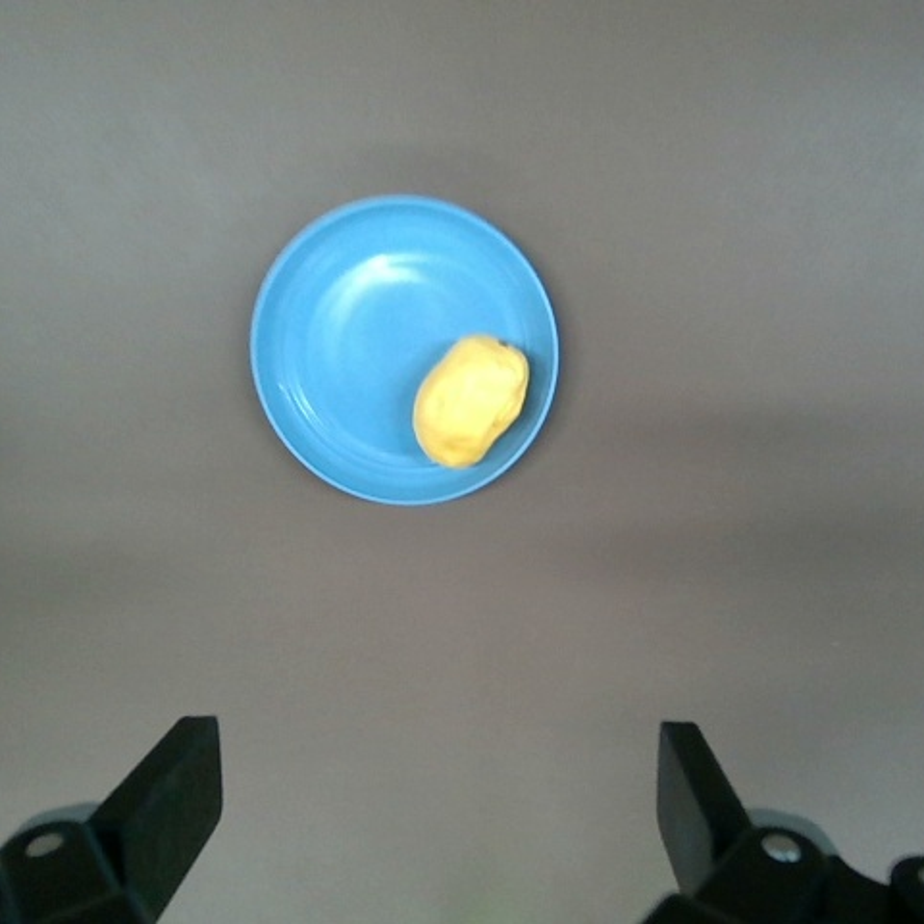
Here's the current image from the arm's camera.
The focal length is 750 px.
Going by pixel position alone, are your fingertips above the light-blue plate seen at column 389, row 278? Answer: no
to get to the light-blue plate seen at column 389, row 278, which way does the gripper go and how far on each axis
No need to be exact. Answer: left 55 millimetres, up 143 millimetres and forward 343 millimetres
